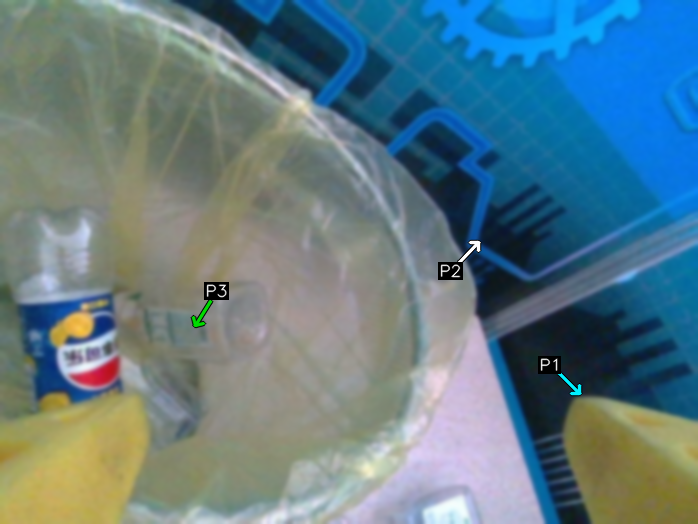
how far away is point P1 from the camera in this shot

80.6 centimeters

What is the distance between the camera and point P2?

73.5 centimeters

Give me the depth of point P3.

31.8 centimeters

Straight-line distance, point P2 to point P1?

36.6 centimeters

